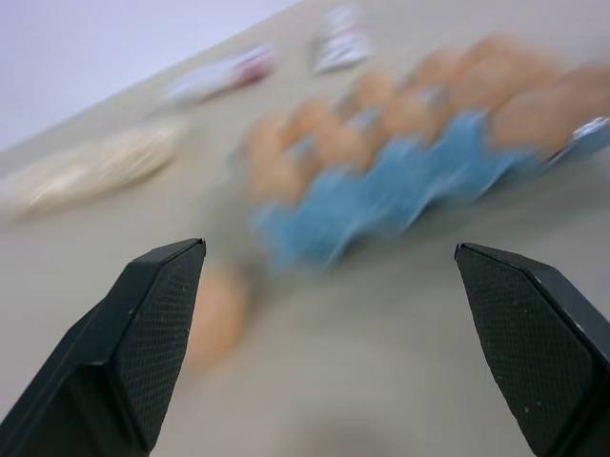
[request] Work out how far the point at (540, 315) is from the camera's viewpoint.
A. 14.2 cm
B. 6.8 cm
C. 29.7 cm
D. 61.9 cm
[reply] B. 6.8 cm
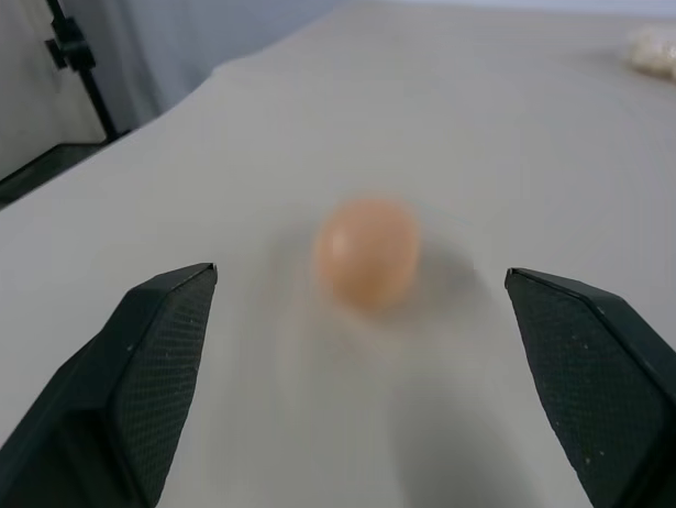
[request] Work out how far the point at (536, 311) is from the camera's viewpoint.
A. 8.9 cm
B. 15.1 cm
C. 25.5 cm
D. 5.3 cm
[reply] A. 8.9 cm
